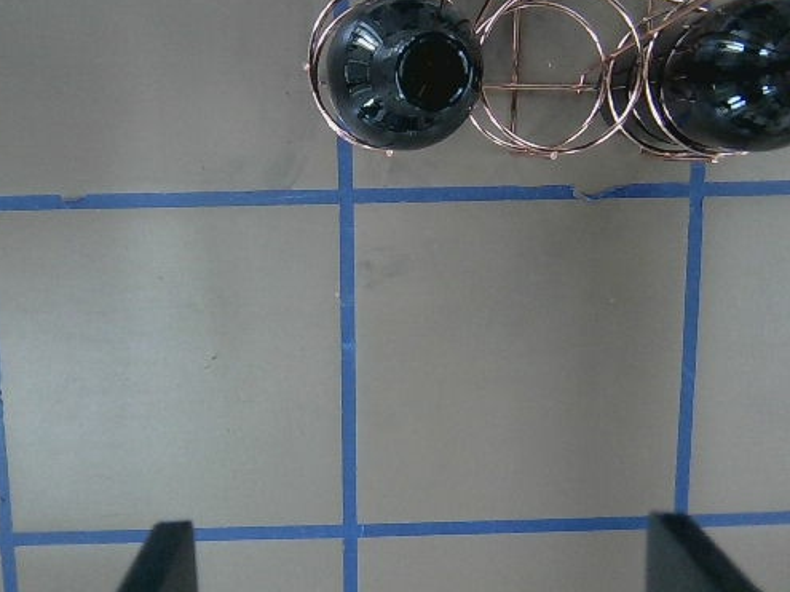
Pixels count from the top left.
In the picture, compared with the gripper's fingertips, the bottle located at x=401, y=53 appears higher.
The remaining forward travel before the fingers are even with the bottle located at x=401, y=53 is 8.9 centimetres.
